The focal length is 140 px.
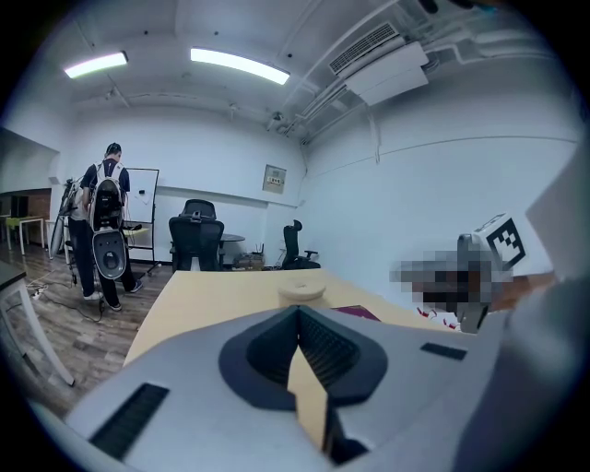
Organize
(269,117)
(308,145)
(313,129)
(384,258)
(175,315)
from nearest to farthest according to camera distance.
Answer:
1. (175,315)
2. (384,258)
3. (269,117)
4. (313,129)
5. (308,145)

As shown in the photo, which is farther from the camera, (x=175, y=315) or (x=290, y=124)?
(x=290, y=124)

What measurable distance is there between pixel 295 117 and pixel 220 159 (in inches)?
64.17

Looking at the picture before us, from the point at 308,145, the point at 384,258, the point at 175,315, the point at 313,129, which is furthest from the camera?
the point at 308,145

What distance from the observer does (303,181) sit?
117.39 inches

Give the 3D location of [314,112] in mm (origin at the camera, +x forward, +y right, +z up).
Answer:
(1931, 343, 2173)

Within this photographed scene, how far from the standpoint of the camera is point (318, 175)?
256.1 cm

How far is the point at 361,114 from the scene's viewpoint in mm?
1632

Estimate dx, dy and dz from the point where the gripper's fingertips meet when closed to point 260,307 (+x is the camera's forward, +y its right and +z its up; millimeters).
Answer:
(364, -137, -209)

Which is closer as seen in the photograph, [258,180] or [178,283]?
[178,283]

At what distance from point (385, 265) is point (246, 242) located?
2.413 metres

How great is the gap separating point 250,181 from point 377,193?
2.193 metres

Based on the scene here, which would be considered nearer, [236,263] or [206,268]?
[206,268]

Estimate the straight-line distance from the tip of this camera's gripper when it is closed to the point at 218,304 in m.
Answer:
0.477

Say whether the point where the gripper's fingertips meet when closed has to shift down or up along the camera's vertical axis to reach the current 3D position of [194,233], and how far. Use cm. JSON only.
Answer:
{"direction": "up", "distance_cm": 8.3}

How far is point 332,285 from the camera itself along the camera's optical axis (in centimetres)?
77.1

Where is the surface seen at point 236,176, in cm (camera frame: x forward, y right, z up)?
(237.2, -110.3, 113.8)

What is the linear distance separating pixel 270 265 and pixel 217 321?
267.2 cm

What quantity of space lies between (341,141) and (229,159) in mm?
2045

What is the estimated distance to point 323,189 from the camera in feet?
7.936

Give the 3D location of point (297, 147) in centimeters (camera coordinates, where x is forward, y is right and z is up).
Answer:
(282.4, 4.8, 202.1)

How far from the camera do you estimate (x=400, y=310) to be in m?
0.517

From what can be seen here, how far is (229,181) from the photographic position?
2327 millimetres

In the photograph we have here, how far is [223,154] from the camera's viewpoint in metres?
2.182

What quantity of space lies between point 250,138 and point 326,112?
1544mm

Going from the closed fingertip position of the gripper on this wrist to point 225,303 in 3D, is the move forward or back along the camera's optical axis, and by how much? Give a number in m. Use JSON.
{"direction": "forward", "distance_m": 0.343}

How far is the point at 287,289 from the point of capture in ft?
1.555
